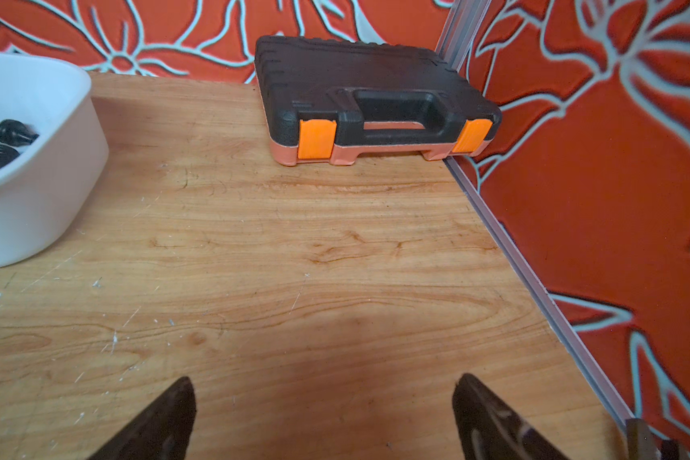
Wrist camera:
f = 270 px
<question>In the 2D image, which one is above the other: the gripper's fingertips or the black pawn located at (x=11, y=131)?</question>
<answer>the black pawn located at (x=11, y=131)</answer>
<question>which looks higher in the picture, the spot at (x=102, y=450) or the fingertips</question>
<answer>the fingertips</answer>
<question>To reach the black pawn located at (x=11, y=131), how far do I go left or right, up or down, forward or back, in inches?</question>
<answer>left: 10.9, up: 2.3 and forward: 7.2</answer>
